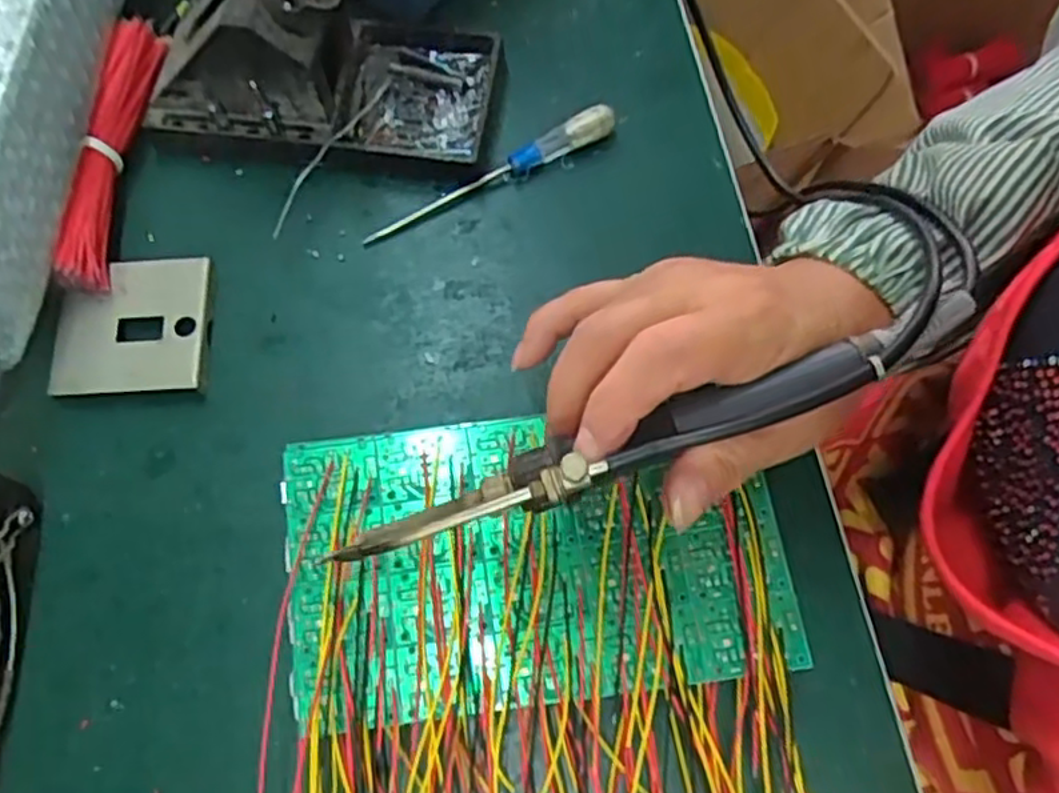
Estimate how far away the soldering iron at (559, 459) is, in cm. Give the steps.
Edges: (330, 555), (886, 353)
Real size parallel to the image plane ≈ 17.6 cm
Size in pixels = √((886 − 330)² + (555 − 353)²) = 592 px
Focal length ≈ 800 px
Depth = focal length × real size / size in pixels = 800 × 17.6 / 592 = 23.8 cm
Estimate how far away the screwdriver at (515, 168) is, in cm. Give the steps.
Edges: (365, 240), (614, 115)
Real size parallel to the image plane ≈ 12.8 cm
Size in pixels = √((614 − 365)² + (240 − 115)²) = 279 px
Depth = focal length × real size / size in pixels = 800 × 12.8 / 279 = 36.7 cm
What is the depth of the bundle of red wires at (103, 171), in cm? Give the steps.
Edges: (143, 20), (76, 289)
Real size parallel to the image plane ≈ 12.6 cm
Size in pixels = √((143 − 76)² + (289 − 20)²) = 277 px
Depth = focal length × real size / size in pixels = 800 × 12.6 / 277 = 36.4 cm
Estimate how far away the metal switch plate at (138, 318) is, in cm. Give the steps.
Edges: (57, 326), (208, 326)
Real size parallel to the image plane ≈ 6.7 cm
Size in pixels = 208 − 57 = 151 px
Depth = focal length × real size / size in pixels = 800 × 6.7 / 151 = 35.5 cm
